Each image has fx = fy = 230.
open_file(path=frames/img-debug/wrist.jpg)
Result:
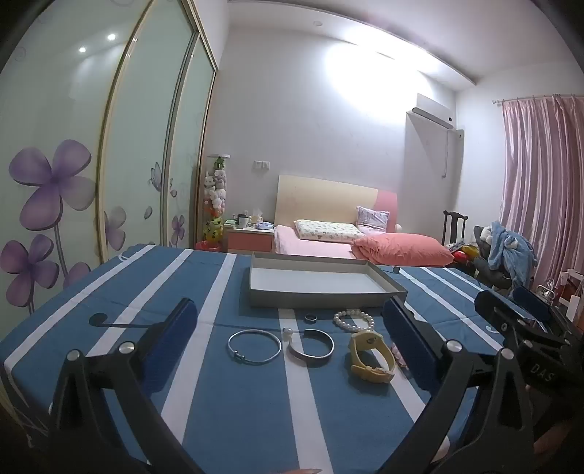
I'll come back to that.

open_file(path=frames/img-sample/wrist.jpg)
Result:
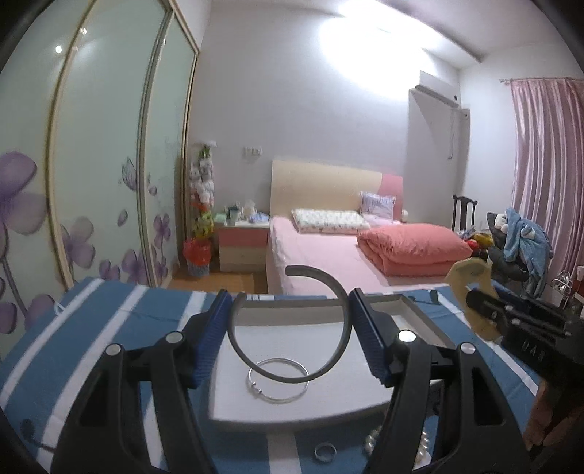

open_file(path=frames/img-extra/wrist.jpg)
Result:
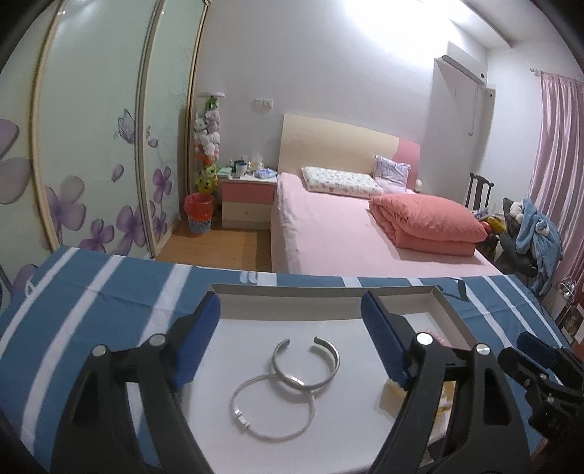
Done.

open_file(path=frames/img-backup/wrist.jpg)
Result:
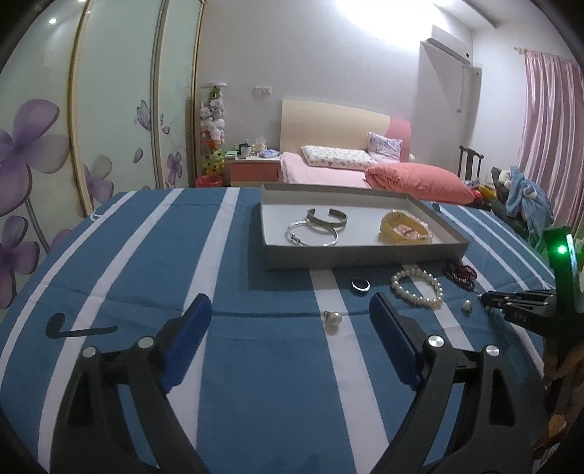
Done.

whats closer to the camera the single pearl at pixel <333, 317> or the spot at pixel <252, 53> The single pearl at pixel <333, 317>.
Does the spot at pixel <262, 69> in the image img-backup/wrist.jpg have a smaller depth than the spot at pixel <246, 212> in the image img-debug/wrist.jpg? Yes.
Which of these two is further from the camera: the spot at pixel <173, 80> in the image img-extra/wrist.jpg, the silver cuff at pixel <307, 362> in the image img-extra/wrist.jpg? The spot at pixel <173, 80> in the image img-extra/wrist.jpg.
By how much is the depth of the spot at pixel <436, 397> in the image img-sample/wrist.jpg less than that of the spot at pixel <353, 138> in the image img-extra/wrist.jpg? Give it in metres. 1.71 m.
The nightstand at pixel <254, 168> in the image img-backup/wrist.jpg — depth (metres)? 1.89 m.
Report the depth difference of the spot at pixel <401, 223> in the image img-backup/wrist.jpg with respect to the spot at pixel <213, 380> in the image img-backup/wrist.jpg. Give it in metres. 0.20 m.
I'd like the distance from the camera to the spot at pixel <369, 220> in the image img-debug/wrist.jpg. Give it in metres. 2.40 m.
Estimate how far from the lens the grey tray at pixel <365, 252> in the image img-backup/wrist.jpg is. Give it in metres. 0.25 m.
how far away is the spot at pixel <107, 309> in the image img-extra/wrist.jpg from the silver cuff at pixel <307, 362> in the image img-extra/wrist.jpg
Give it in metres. 0.25 m.
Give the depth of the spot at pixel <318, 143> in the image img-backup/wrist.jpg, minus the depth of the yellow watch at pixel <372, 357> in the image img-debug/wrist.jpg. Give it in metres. 1.82 m.
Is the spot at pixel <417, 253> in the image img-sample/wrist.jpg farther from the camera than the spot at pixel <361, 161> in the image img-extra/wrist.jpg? No.
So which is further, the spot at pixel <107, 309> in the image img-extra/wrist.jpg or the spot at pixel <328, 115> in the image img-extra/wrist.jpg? The spot at pixel <328, 115> in the image img-extra/wrist.jpg.
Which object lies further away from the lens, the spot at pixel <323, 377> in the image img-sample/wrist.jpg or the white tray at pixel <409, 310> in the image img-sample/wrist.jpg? The white tray at pixel <409, 310> in the image img-sample/wrist.jpg.
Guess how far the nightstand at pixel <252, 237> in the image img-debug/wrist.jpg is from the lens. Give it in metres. 2.13 m.
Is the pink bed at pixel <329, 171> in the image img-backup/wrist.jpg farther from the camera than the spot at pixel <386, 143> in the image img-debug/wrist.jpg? No.
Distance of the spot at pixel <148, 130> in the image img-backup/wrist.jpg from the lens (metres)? 1.08 m.
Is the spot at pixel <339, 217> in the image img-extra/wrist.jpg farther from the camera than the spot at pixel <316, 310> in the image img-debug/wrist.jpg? Yes.
